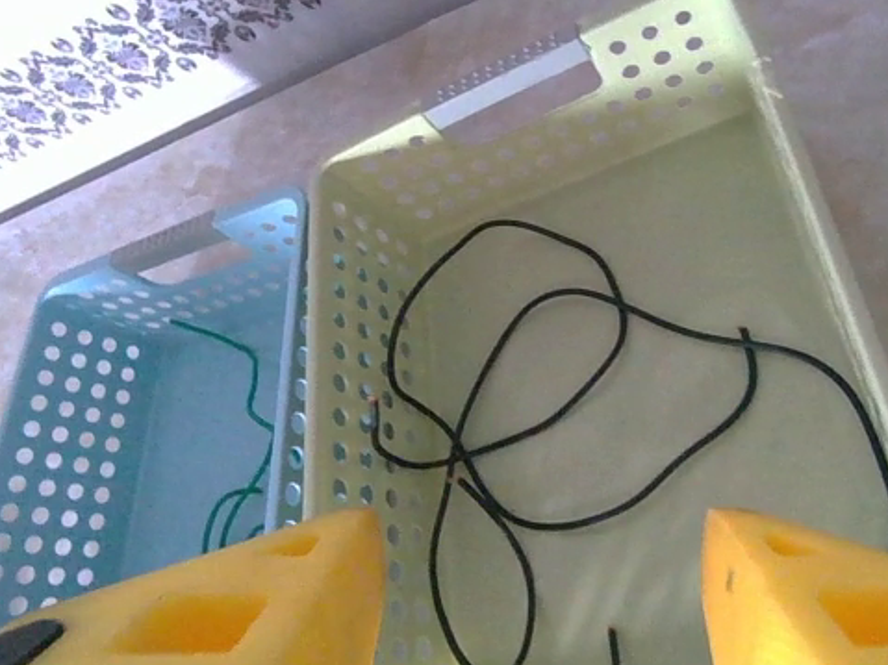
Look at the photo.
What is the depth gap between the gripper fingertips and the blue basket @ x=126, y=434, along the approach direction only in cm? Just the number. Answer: 28.7
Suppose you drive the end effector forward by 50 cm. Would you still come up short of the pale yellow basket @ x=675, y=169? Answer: no
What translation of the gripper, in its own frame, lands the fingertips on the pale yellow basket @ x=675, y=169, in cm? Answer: 6.7 right, 3.6 down, 26.9 forward
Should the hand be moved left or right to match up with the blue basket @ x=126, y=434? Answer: left
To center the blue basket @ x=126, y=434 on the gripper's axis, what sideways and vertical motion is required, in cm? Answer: 25.1 left, 21.0 down
